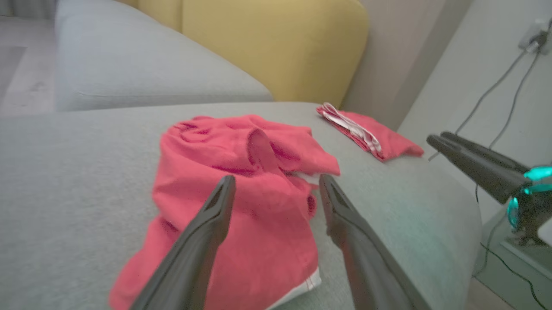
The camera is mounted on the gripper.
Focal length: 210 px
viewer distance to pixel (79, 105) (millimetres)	409
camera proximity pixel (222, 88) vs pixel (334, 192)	pixel (334, 192)
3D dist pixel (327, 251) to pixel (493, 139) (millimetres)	883
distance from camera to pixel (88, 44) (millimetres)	586
